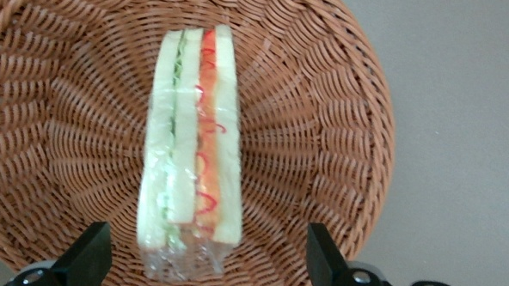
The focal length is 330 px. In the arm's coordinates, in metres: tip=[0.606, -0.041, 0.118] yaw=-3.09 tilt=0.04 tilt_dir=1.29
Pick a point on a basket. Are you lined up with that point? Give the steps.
Basket: pixel (58, 57)
Going straight down, the gripper lands at: (211, 228)
Offset right in the picture ≈ -0.119 m
Offset up in the picture ≈ 0.083 m
Picture right, in the arm's axes = (cos(yaw), sin(yaw)) = (cos(-3.09), sin(-3.09)) = (-0.999, -0.052)
Picture up, in the arm's axes = (-sin(yaw), cos(yaw)) = (0.052, -0.999)
Move = offset right × picture right + offset up × picture up = -0.119 × (-0.999, -0.052) + 0.083 × (0.052, -0.999) = (0.123, -0.077) m
Goal = tip + move = (0.606, -0.041) + (0.123, -0.077) = (0.729, -0.118) m
Distance to move = √(0.123² + (-0.077)²) = 0.145 m
Lined up (within 0.02 m)? 0.145 ≥ 0.02, so no
